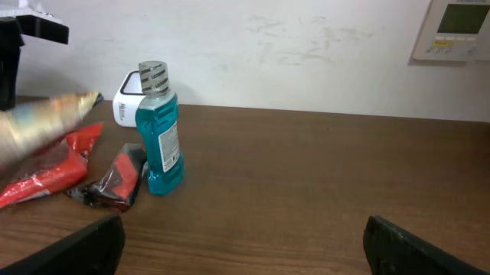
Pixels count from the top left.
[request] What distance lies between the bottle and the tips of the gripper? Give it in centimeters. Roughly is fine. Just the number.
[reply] 22
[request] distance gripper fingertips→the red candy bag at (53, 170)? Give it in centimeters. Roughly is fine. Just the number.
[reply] 34
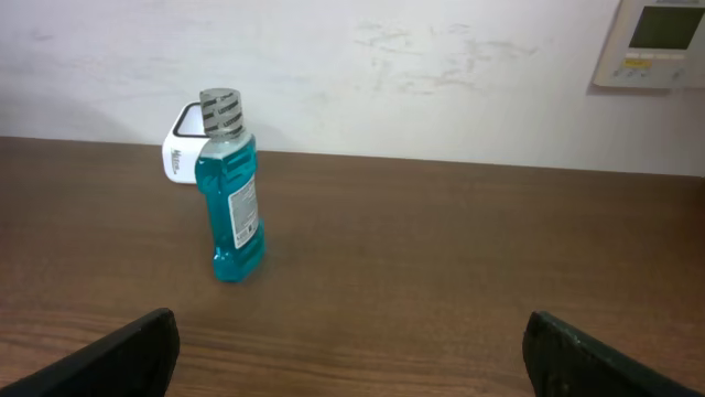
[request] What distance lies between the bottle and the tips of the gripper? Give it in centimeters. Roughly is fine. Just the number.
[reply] 22
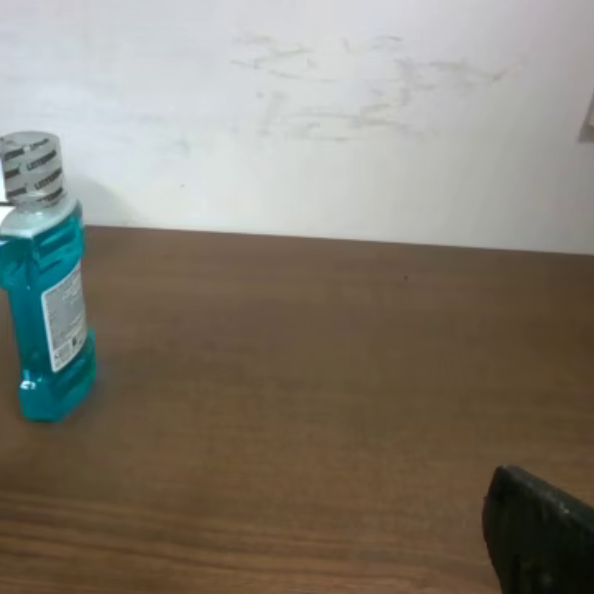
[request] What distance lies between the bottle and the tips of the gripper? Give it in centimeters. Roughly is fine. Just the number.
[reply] 22
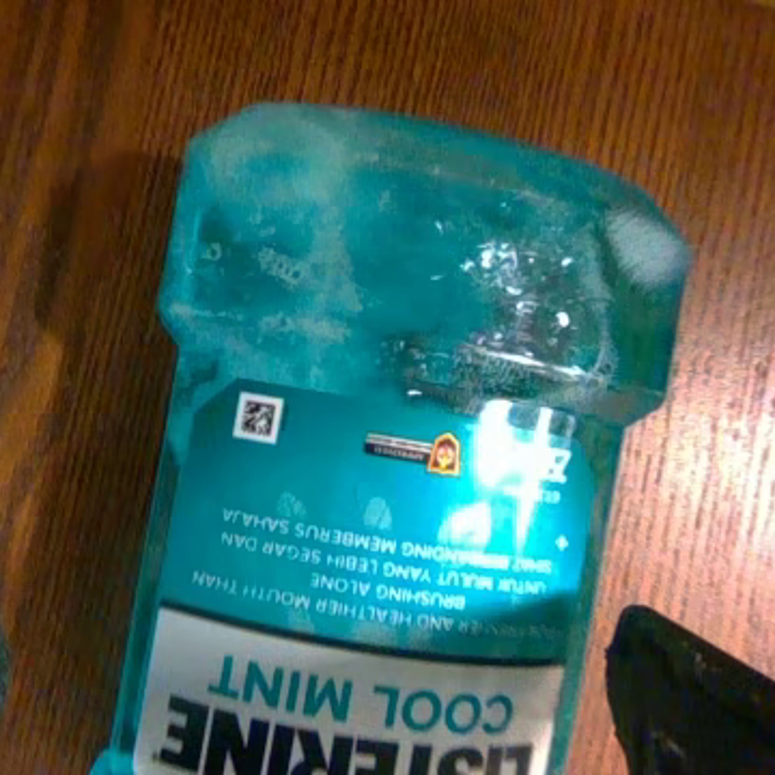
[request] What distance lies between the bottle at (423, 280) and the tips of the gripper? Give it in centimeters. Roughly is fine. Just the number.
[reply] 5
